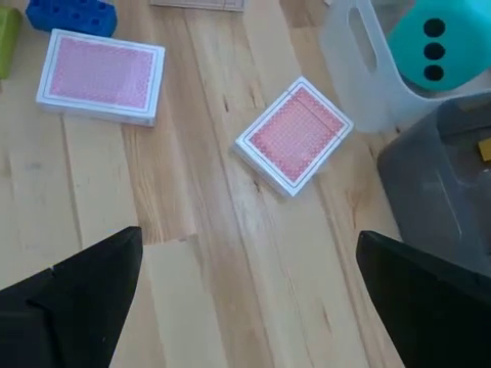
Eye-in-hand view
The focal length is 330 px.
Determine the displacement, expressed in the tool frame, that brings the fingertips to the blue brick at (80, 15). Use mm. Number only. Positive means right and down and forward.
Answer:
(-126, -91, 208)
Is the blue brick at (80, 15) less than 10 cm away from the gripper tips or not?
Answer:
no
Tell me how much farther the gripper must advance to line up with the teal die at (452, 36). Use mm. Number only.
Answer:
202
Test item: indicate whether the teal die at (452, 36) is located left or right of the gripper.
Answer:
right
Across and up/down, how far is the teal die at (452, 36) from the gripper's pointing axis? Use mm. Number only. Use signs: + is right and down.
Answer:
(182, -75)
